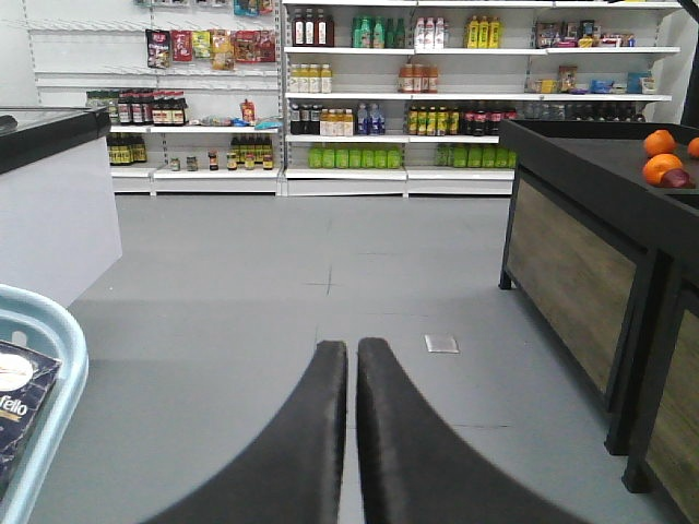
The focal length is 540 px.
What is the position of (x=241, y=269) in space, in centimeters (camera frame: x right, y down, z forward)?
(-51.6, 13.1, 267.5)

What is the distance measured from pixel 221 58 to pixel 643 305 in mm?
3493

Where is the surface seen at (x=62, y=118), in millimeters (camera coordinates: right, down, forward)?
(-802, -353, 1549)

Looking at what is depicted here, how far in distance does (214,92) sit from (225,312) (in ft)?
7.841

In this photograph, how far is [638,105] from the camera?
13.081ft

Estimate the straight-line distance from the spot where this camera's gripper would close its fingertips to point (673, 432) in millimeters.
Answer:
1285

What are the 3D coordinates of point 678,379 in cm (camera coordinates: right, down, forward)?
(69.1, 28.5, 112.8)

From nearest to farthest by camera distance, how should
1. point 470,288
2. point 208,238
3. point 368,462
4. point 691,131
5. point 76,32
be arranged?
point 368,462
point 691,131
point 470,288
point 208,238
point 76,32

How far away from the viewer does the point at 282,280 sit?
255.2 centimetres

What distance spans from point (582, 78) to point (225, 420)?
3.709 m

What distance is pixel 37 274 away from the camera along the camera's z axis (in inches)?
55.11

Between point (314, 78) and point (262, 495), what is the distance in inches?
153.84

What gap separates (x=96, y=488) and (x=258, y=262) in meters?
1.502

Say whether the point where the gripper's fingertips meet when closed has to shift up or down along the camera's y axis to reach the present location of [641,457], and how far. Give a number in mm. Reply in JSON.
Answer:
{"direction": "down", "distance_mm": 475}

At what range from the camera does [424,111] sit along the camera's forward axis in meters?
3.912

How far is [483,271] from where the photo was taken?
266.7 cm

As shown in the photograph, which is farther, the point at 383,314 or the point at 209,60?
the point at 209,60

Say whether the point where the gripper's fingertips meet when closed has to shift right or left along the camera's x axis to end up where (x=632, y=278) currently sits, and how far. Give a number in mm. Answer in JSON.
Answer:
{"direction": "right", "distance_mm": 712}

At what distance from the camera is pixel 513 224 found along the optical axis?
229.6cm

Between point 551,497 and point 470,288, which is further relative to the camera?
point 470,288

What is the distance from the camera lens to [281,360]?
6.222ft

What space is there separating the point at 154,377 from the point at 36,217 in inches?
26.40

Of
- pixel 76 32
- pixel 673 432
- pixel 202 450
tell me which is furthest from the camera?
pixel 76 32

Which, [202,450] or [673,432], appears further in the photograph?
[202,450]

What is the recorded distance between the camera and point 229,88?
4.081 m

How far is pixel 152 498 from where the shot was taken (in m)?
1.324

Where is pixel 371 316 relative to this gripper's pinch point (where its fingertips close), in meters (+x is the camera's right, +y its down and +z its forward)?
(0.106, 0.272, 2.098)
